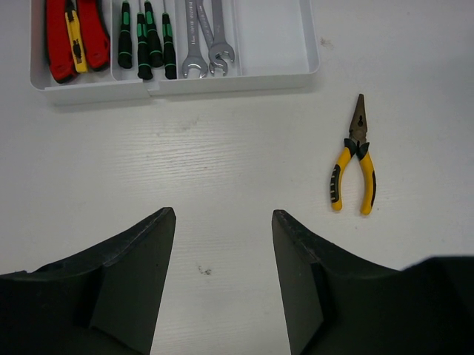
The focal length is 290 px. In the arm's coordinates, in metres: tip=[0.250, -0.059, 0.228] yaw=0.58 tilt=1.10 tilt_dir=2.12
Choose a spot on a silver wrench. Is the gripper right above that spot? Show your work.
Silver wrench: at (195, 61)
Where the gripper would land: (219, 232)
Offset right in the picture ≈ -0.036 m
Offset up in the picture ≈ 0.227 m
Picture right, in the arm's axes = (cos(yaw), sin(yaw)) = (cos(0.58), sin(0.58)) = (0.836, 0.548)
Picture up, in the arm's axes = (-sin(yaw), cos(yaw)) = (-0.548, 0.836)
Move = offset right × picture right + offset up × picture up = -0.036 × (0.836, 0.548) + 0.227 × (-0.548, 0.836) = (-0.154, 0.170) m
Goal = tip + move = (0.250, -0.059) + (-0.154, 0.170) = (0.096, 0.111) m
Length of the move = √((-0.154)² + 0.170²) = 0.229 m
Lined up (within 0.02 m)? 0.229 ≥ 0.02, so no
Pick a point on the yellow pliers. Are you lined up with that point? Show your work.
Yellow pliers: at (356, 144)
Where the gripper would land: (219, 232)
Offset right in the picture ≈ 0.176 m
Offset up in the picture ≈ 0.112 m
Picture right, in the arm's axes = (cos(yaw), sin(yaw)) = (cos(0.58), sin(0.58)) = (0.836, 0.548)
Picture up, in the arm's axes = (-sin(yaw), cos(yaw)) = (-0.548, 0.836)
Move = offset right × picture right + offset up × picture up = 0.176 × (0.836, 0.548) + 0.112 × (-0.548, 0.836) = (0.086, 0.190) m
Goal = tip + move = (0.250, -0.059) + (0.086, 0.190) = (0.336, 0.131) m
Length of the move = √(0.086² + 0.190²) = 0.209 m
Lined up (within 0.02 m)? 0.209 ≥ 0.02, so no
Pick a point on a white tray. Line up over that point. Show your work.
White tray: at (270, 33)
Where the gripper would land: (219, 232)
Offset right in the picture ≈ 0.069 m
Offset up in the picture ≈ 0.277 m
Picture right, in the arm's axes = (cos(yaw), sin(yaw)) = (cos(0.58), sin(0.58)) = (0.836, 0.548)
Picture up, in the arm's axes = (-sin(yaw), cos(yaw)) = (-0.548, 0.836)
Move = offset right × picture right + offset up × picture up = 0.069 × (0.836, 0.548) + 0.277 × (-0.548, 0.836) = (-0.094, 0.269) m
Goal = tip + move = (0.250, -0.059) + (-0.094, 0.269) = (0.156, 0.210) m
Length of the move = √((-0.094)² + 0.269²) = 0.285 m
Lined up before the move (within 0.02 m)? 0.285 ≥ 0.02, so no
